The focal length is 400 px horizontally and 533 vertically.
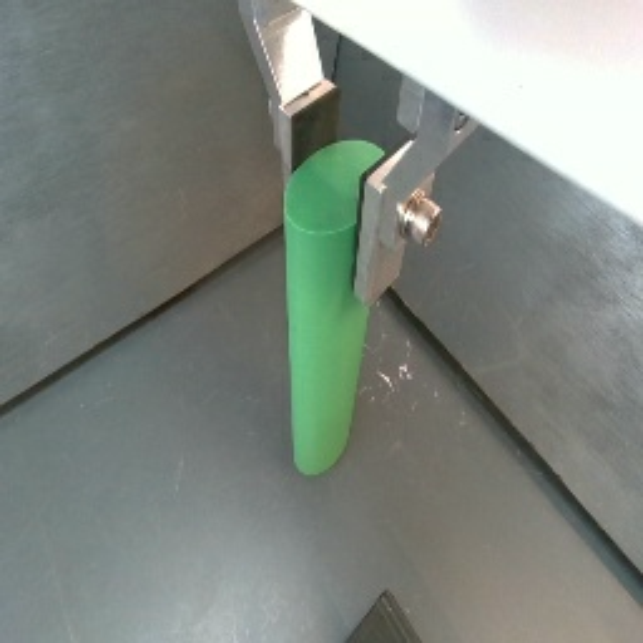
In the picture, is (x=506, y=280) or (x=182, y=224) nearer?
(x=506, y=280)

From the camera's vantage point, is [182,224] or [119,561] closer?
[119,561]

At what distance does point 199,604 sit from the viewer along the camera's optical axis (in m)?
0.207

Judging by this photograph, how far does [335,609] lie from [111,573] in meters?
0.122

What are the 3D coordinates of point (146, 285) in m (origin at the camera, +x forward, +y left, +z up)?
(0.285, 0.121, 0.021)

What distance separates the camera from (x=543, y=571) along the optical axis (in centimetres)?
21.9

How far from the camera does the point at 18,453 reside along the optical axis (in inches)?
9.53

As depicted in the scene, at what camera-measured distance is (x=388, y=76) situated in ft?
1.017

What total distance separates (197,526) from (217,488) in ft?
0.063

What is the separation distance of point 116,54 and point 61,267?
11.4cm

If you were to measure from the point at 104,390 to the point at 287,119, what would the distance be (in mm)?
206

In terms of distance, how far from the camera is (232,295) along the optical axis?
0.998 ft

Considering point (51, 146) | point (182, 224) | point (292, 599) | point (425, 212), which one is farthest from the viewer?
point (182, 224)

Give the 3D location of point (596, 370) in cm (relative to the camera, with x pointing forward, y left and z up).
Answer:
(22.5, -16.4, -2.0)

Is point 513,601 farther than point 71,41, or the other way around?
point 71,41

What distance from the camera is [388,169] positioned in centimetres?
11.1

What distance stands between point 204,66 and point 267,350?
0.539 feet

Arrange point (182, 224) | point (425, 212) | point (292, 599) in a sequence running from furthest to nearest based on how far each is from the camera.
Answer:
point (182, 224) → point (292, 599) → point (425, 212)

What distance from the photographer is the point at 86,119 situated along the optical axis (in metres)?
0.257

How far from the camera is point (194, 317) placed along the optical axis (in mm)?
293

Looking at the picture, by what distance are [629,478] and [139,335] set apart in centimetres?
31.4

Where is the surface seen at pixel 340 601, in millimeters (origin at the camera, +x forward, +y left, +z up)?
(210, -14, -112)

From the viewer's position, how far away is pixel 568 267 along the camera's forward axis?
236mm
